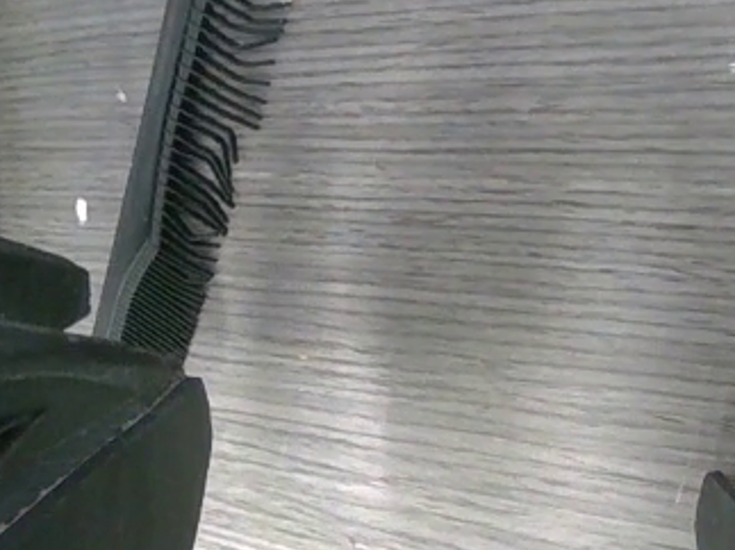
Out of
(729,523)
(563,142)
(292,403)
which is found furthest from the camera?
(292,403)

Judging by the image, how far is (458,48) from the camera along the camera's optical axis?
161 millimetres

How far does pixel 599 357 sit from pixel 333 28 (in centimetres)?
7.2

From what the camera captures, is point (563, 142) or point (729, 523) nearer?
point (729, 523)

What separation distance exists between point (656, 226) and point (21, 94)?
0.469 ft

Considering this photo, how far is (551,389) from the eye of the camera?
164 mm

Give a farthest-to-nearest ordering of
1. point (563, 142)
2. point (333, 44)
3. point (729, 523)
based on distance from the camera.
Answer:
point (333, 44), point (563, 142), point (729, 523)

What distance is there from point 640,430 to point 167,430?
76 millimetres

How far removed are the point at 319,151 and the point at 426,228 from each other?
25 millimetres

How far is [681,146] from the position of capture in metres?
0.14

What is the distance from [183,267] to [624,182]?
9.7cm

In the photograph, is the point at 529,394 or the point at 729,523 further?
the point at 529,394

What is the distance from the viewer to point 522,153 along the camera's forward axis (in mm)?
158

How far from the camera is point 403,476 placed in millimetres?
186

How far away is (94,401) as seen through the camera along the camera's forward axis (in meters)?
0.17

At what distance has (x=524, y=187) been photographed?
0.523 feet

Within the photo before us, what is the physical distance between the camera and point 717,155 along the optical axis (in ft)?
0.46

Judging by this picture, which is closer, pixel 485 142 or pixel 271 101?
pixel 485 142

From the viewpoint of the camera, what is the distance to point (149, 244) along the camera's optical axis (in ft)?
0.69

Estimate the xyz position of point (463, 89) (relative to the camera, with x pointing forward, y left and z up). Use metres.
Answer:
(0.162, -0.016, 0.030)

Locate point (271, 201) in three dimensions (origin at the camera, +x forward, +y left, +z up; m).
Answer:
(0.190, 0.017, 0.013)

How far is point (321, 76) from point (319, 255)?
0.106 feet

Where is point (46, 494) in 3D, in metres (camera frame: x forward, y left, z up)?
(0.116, 0.037, -0.026)
